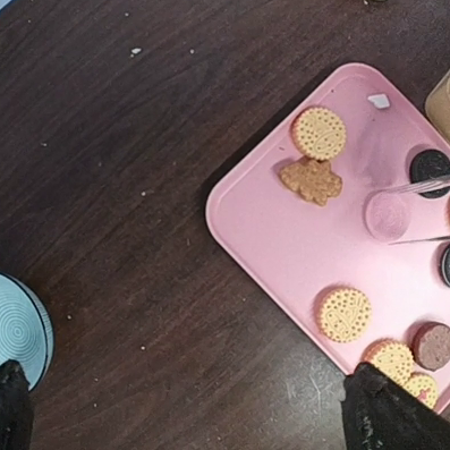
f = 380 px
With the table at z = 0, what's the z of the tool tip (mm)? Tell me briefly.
To bring its tips level with the table, the hand must descend 224 mm.
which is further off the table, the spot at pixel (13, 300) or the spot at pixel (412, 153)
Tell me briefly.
The one that's higher is the spot at pixel (13, 300).
